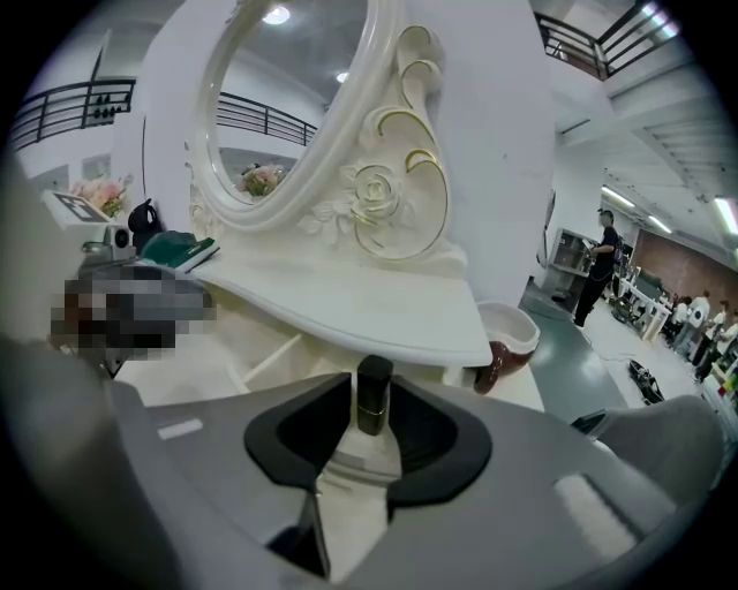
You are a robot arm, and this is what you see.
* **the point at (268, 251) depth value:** 29.8cm
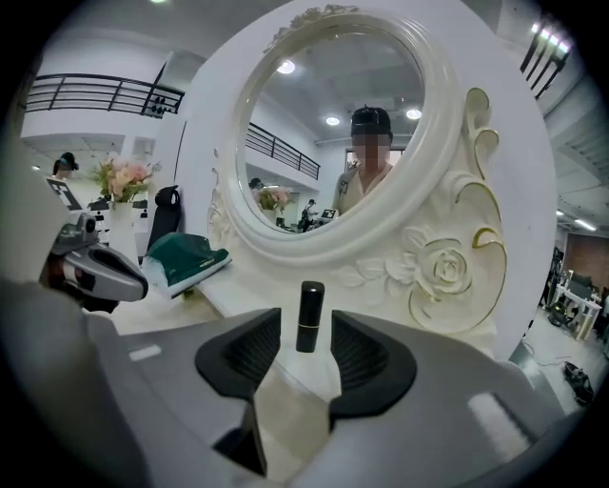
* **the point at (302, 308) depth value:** 12.8cm
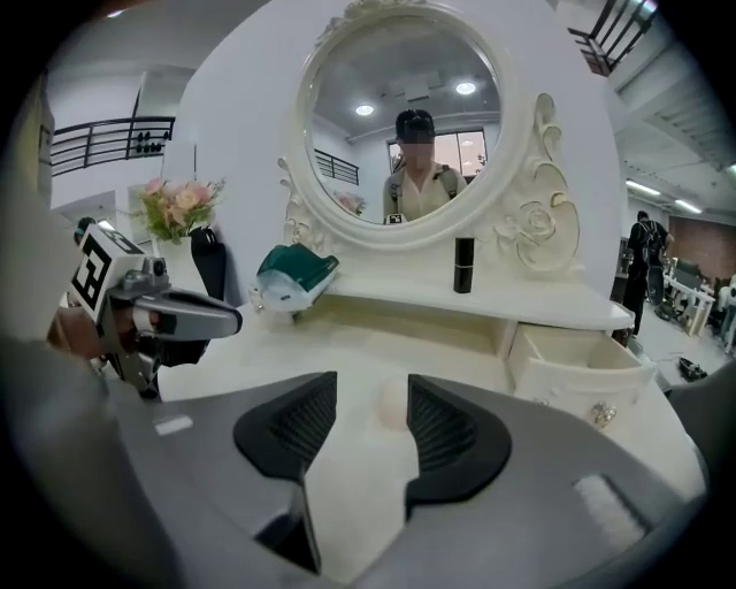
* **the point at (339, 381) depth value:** 21.3cm
